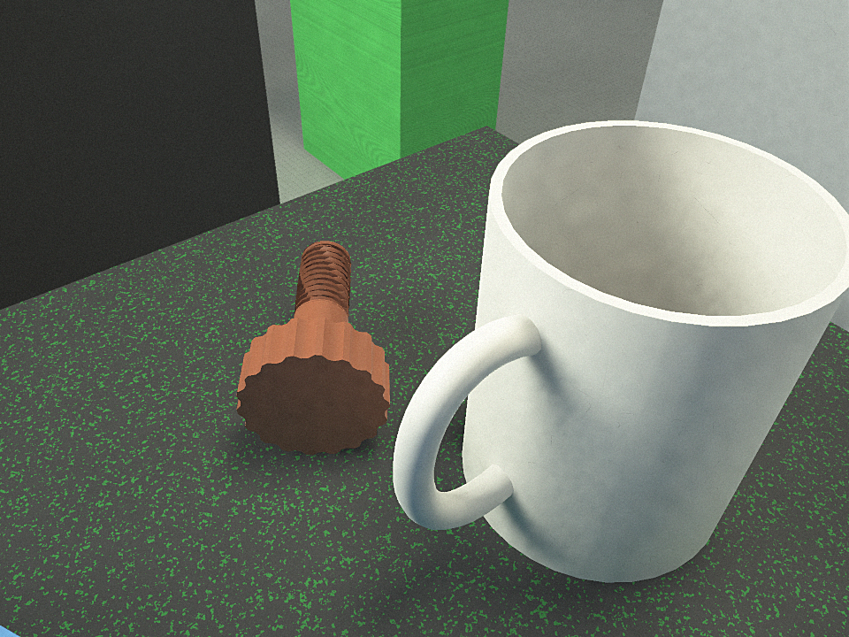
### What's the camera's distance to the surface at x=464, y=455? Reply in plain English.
About 23.4 centimeters from the camera.

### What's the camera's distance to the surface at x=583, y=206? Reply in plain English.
About 22.0 centimeters from the camera.

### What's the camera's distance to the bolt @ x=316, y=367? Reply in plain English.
About 21.3 centimeters from the camera.

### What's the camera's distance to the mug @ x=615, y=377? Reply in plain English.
About 15.6 centimeters from the camera.

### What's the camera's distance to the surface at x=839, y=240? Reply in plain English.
About 16.9 centimeters from the camera.

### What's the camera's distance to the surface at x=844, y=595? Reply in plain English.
About 21.0 centimeters from the camera.

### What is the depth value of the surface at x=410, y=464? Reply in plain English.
Approximately 16.2 centimeters.

